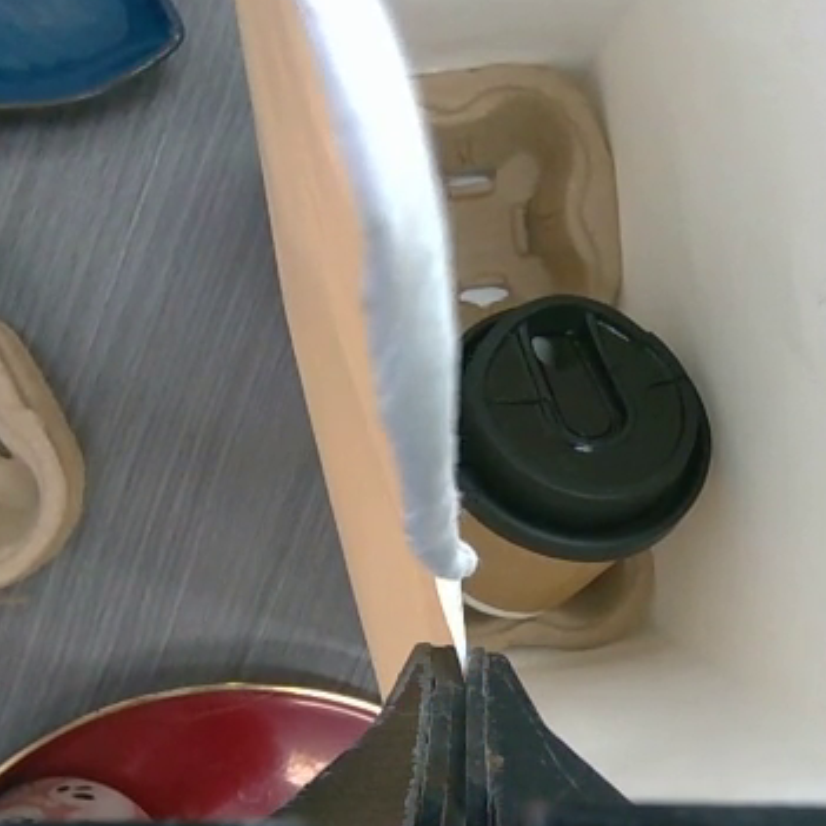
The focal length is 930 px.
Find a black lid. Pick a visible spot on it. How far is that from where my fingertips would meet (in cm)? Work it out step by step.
Where the fingertips would meet: pixel (461, 664), depth ≈ 14.9 cm
Black lid: pixel (582, 415), depth ≈ 27.0 cm
Forward = object depth - fingertip depth = 27.0 - 14.9 = 12.1 cm
Right of the fingertips ≈ 3.3 cm
Down from the fingertips ≈ -5.8 cm
Total distance = √(forward² + right² + down²) = √(12.1² + 3.3² + (-5.8)²) = 13.8 cm
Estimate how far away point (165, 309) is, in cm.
37.1
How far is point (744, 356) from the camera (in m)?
0.275
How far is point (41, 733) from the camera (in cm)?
38.3
